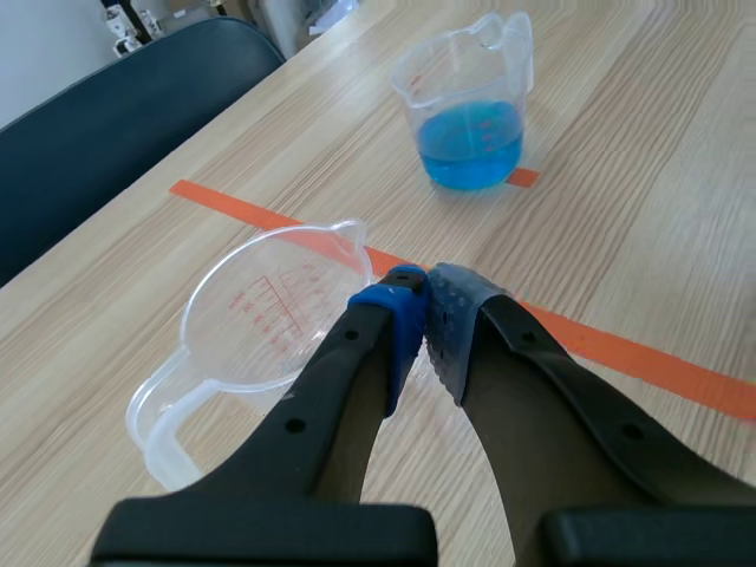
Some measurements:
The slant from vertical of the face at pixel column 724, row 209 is 90°.
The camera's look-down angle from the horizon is 46°.
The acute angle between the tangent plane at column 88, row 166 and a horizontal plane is 62°.
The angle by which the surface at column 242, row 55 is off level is 60°.
